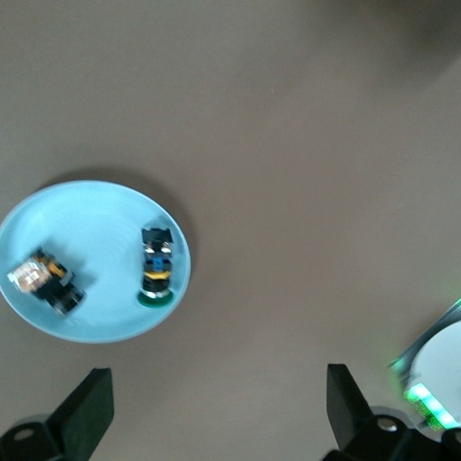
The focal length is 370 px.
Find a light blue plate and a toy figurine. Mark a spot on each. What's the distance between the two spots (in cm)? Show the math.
Light blue plate: at (86, 223), depth ≈ 36.9 cm
Toy figurine: at (42, 278), depth ≈ 35.4 cm
Gap across the image ≈ 6.4 cm
Depth gap = 36.9 - 35.4 = 1.5 cm
Total distance = sqrt(gap across the image^2 + depth gap^2) = sqrt(6.4^2 + 1.5^2) = 6.6 cm
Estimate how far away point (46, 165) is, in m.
0.34
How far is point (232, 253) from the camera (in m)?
0.43
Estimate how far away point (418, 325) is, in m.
0.56
